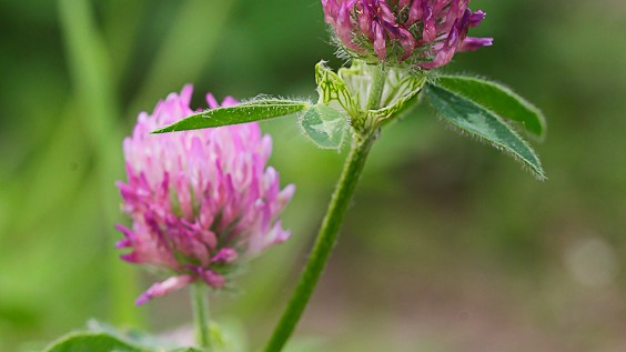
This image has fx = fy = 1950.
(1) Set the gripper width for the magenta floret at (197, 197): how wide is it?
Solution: 2.2 cm
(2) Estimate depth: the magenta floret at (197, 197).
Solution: 25.0 cm
